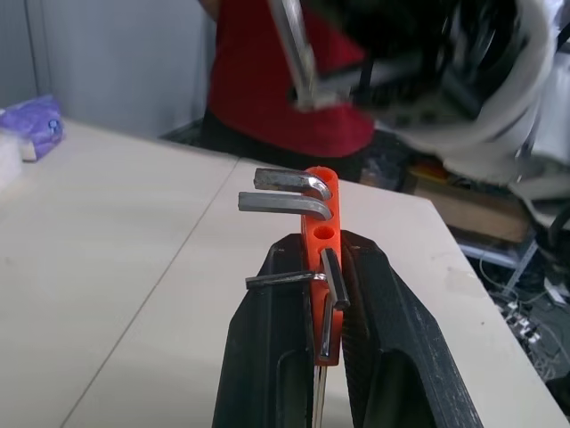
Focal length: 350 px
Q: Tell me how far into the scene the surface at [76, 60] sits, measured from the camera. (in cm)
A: 89.9 cm
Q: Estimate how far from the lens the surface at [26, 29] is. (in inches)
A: 30.1 in
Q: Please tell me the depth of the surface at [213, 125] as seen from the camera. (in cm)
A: 78.2 cm
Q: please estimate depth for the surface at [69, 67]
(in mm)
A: 886 mm
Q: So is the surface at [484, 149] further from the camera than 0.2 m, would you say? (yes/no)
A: no
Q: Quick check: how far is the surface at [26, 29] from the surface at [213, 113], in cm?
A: 45.5 cm
